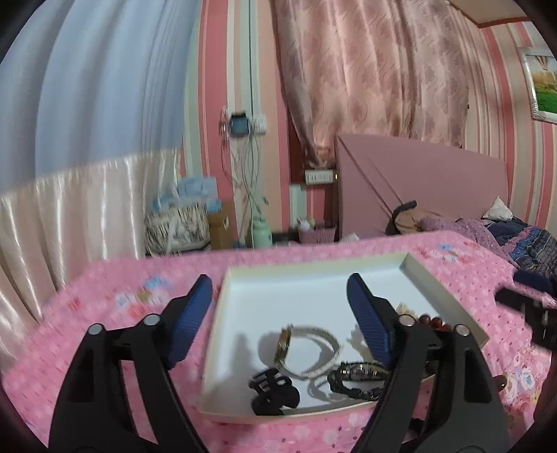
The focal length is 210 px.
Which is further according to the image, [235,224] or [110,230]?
[235,224]

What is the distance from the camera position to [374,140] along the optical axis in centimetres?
99.7

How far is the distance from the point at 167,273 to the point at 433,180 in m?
1.404

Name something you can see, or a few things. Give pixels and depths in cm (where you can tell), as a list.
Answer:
- white tray (313, 267): 34.7 cm
- black bracelet (358, 378)
- pink bedspread (122, 314): 24.6 cm
- gold-faced watch (284, 343): 19.2 cm

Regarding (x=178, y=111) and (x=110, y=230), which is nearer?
(x=110, y=230)

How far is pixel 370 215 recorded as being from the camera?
1.040 meters

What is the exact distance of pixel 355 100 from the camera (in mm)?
968

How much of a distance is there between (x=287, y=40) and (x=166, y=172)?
35.09 inches

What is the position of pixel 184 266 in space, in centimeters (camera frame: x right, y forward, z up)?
(-18.5, 39.3, -8.7)

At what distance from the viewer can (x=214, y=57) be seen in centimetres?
82.6

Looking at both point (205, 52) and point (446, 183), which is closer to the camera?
point (205, 52)

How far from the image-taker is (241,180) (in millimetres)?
1067

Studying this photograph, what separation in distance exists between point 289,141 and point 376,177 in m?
0.482

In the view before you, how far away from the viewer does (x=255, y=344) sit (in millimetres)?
232

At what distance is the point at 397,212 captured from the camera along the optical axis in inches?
40.64

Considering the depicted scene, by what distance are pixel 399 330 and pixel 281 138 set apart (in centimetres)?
105.2

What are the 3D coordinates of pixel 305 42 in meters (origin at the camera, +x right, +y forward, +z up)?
(0.140, 0.805, 0.908)

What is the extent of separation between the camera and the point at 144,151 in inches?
21.27
